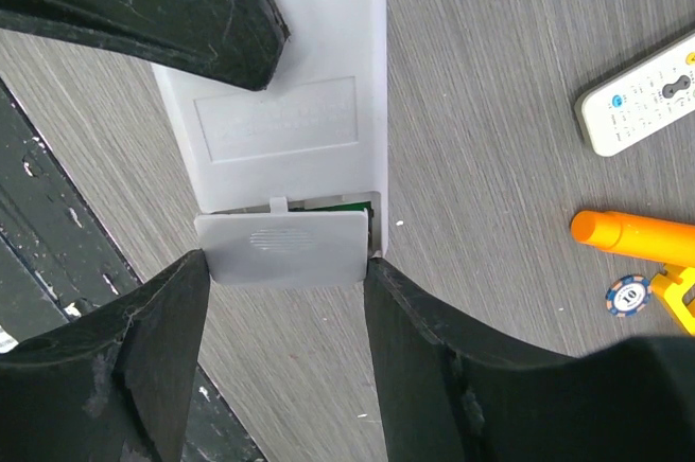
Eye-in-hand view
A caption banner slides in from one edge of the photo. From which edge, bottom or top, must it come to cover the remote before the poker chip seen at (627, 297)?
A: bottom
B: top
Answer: B
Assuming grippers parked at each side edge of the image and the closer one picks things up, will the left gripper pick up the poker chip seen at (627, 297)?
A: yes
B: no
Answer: B
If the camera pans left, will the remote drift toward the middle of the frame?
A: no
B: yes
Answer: A
